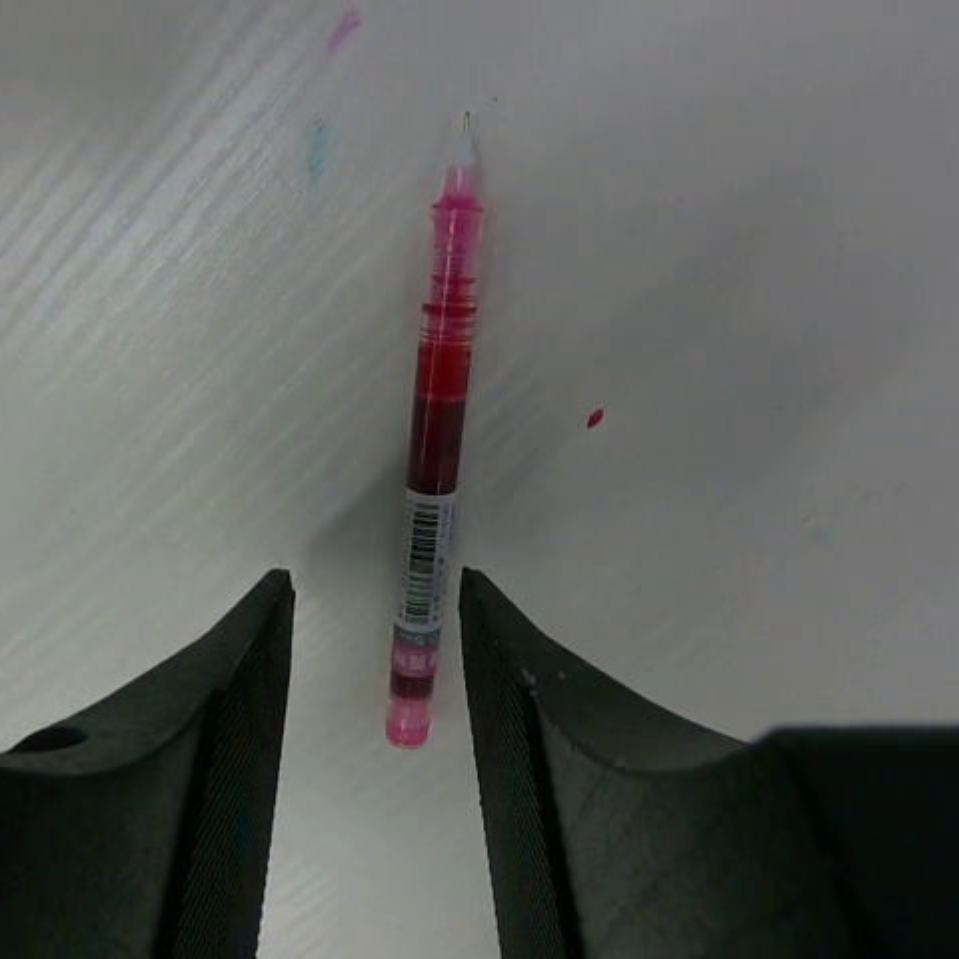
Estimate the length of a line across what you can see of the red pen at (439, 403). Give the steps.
Actual span ≈ 12.4 cm
Edge pixels: (408, 747), (466, 114)
Span in pixels = √((466 − 408)² + (747 − 114)²) = 636 px
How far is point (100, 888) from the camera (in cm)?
5.7
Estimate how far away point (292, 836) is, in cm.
18.4
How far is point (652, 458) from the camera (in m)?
0.151
